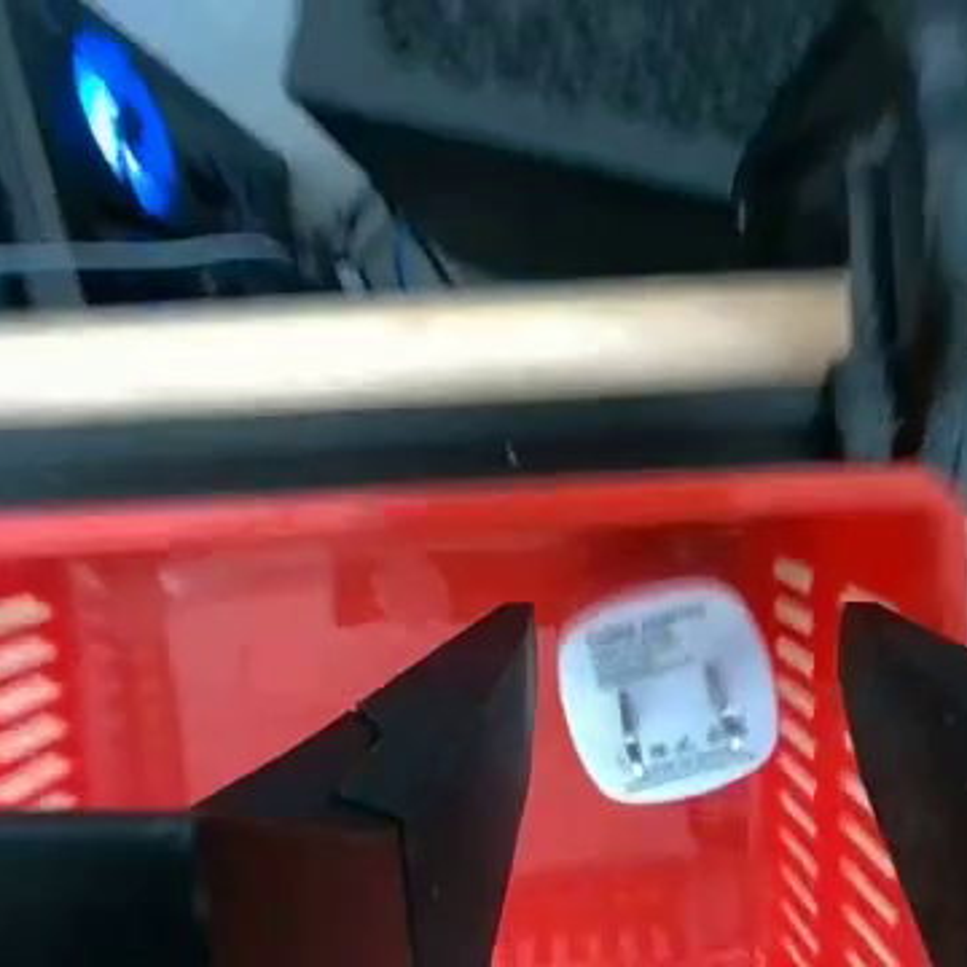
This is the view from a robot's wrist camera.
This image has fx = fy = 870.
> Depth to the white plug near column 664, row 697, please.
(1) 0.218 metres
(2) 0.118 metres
2
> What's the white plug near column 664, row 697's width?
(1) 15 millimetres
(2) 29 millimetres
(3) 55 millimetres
2
